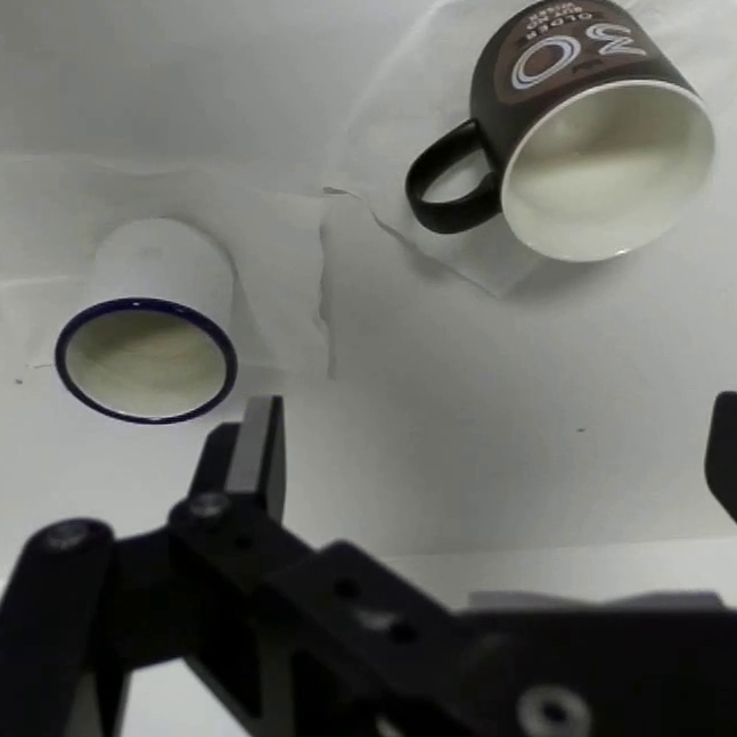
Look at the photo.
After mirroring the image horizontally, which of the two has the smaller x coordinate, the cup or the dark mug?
the dark mug
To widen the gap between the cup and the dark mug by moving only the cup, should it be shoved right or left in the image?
left
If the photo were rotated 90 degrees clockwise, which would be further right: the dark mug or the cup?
the dark mug
